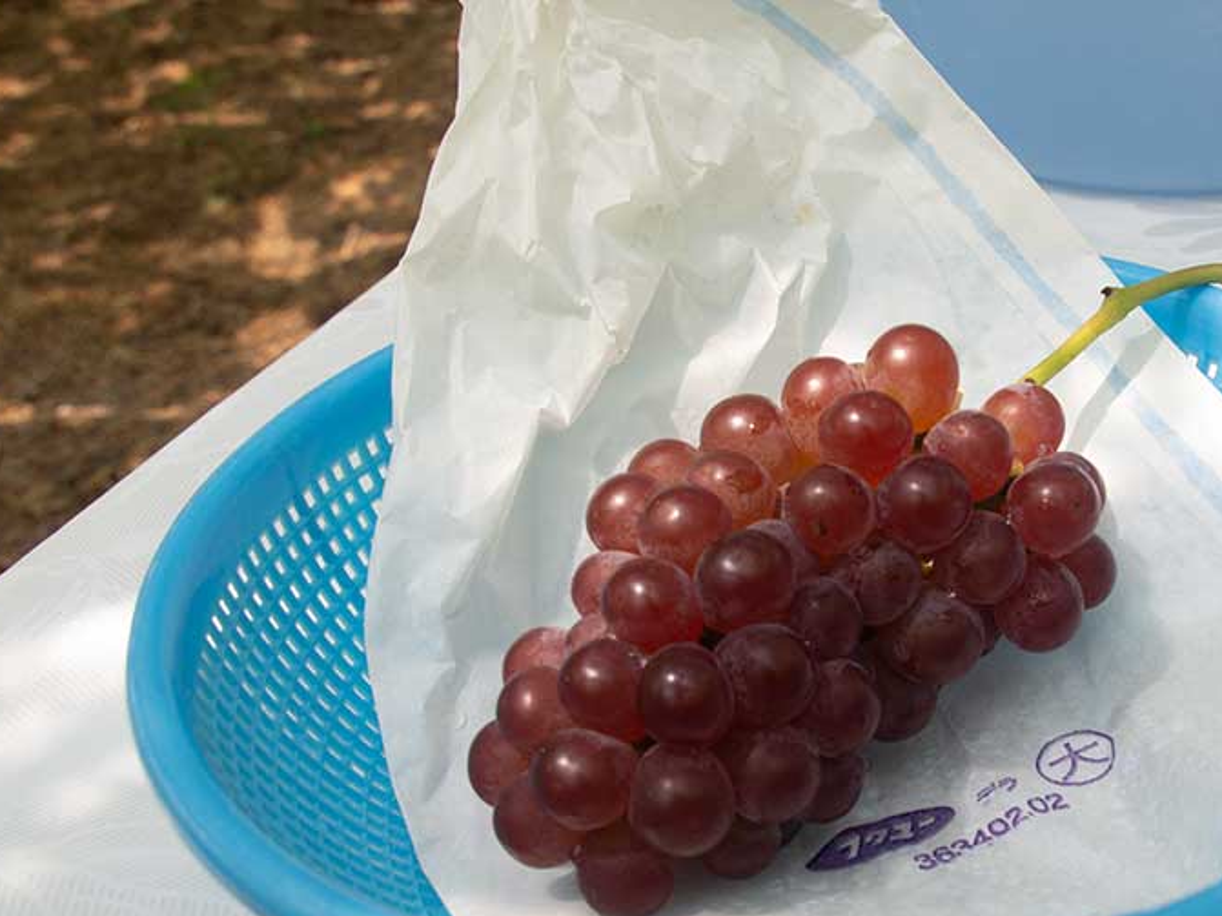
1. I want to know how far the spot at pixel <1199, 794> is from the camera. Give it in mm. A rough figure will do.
558
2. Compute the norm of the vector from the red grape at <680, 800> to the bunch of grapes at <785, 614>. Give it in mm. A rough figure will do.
52
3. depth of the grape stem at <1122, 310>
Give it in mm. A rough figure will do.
599
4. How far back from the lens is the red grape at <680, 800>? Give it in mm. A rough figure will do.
525
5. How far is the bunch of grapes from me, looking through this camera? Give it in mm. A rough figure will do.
555
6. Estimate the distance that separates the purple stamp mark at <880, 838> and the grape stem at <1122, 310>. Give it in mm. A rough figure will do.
134
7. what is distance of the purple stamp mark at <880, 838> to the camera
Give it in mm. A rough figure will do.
567
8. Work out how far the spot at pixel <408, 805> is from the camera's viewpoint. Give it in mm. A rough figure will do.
571
